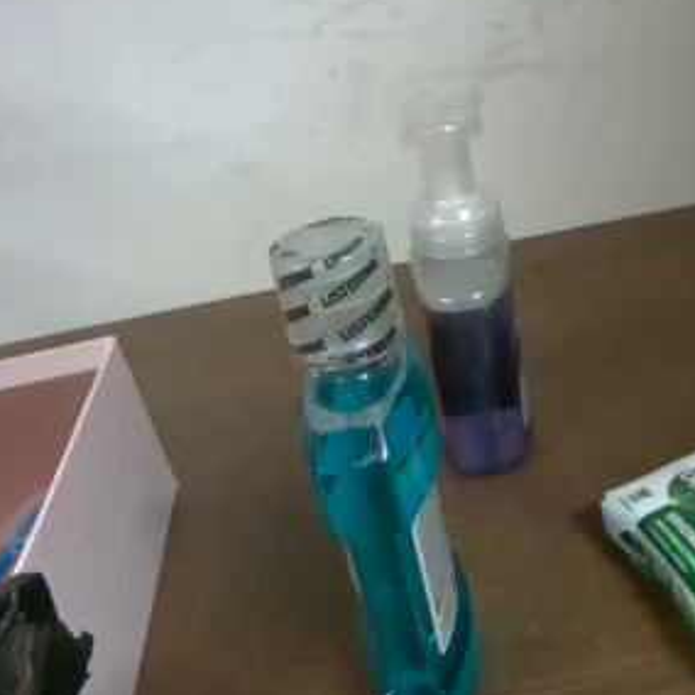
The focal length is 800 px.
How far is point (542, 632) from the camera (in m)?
0.30
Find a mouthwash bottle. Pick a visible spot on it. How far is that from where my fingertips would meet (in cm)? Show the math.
Where the fingertips would meet: at (436, 616), depth ≈ 9.5 cm
Mouthwash bottle: at (365, 412), depth ≈ 21.3 cm
Ahead = object depth - fingertip depth = 21.3 - 9.5 = 11.8 cm
Right of the fingertips ≈ -1.9 cm
Down from the fingertips ≈ -1.2 cm
Total distance = √(ahead² + right² + down²) = √(11.8² + (-1.9)² + (-1.2)²) = 12.0 cm
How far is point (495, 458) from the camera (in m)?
0.38
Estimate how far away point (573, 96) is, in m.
0.58
